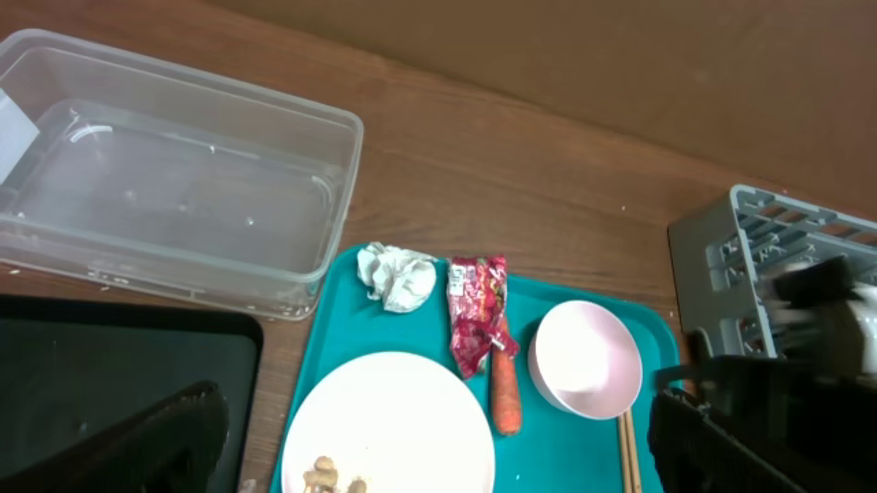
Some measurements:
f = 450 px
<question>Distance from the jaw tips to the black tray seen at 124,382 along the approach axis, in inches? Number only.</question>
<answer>8.6</answer>
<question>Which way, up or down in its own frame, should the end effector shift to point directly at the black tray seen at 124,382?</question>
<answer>down</answer>
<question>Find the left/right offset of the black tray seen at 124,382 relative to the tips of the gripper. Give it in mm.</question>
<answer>left 272</answer>
